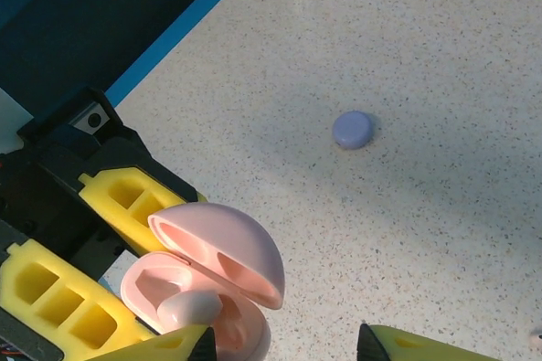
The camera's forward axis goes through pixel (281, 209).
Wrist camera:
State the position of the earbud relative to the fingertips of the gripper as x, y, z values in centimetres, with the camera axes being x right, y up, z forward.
(-2.6, 0.8, 0.2)
